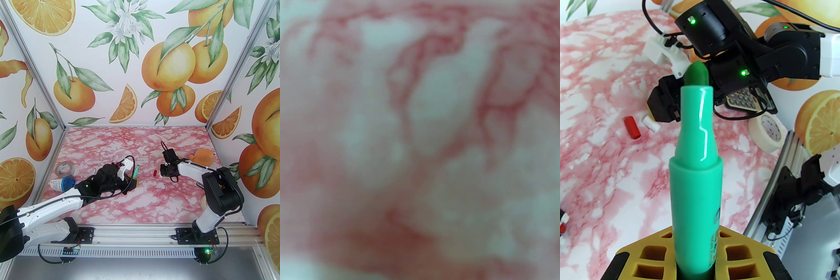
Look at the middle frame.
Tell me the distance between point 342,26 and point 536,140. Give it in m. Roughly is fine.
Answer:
0.07 metres
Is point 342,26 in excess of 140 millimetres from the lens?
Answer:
no
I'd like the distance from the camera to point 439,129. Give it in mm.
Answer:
89 millimetres
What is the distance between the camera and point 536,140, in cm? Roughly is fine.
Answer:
9 centimetres
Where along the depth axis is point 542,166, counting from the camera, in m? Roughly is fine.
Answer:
0.09 metres
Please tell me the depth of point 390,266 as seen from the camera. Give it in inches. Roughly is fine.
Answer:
4 inches
